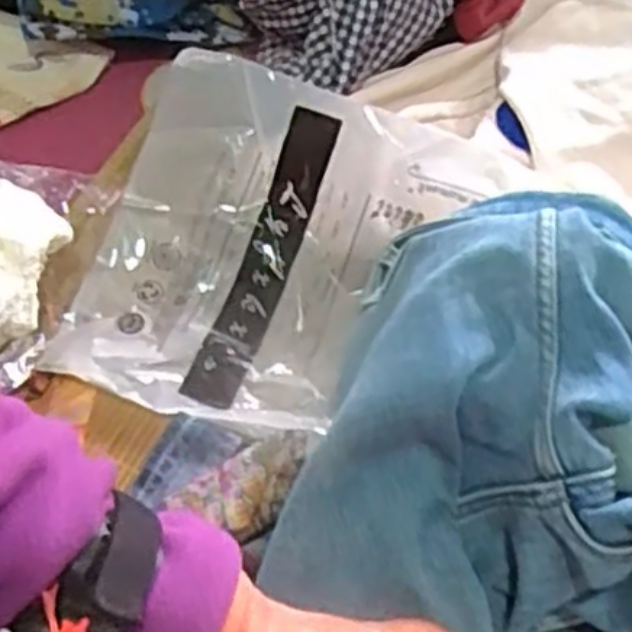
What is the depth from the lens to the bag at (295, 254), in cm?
66.4
